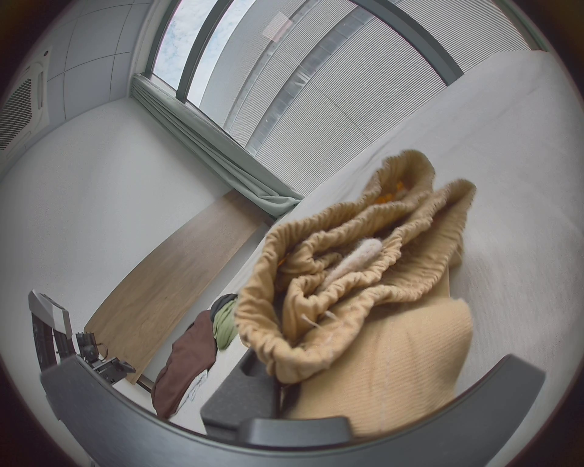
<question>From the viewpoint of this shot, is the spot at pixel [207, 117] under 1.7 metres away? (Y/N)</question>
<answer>Y</answer>
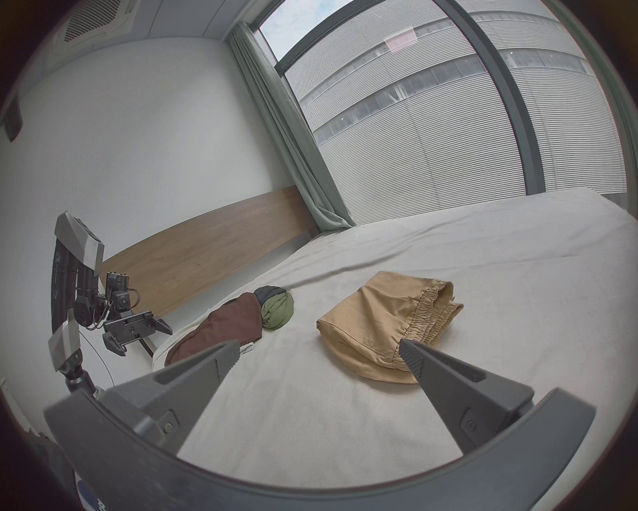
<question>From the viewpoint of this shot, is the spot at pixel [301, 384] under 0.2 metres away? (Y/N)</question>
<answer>N</answer>
